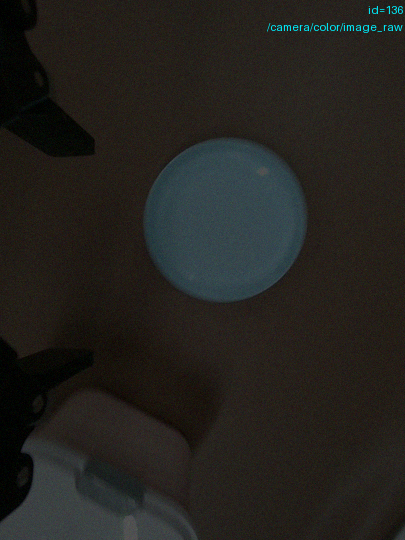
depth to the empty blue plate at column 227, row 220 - 15.5 inches
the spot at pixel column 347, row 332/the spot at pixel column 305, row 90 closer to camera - The spot at pixel column 305, row 90
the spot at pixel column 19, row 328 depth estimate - 18.1 inches
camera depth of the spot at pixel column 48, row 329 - 18.0 inches
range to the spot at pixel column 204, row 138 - 14.9 inches
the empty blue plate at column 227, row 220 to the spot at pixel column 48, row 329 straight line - 11.4 inches
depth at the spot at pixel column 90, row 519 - 12.7 inches
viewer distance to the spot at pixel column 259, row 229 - 15.4 inches
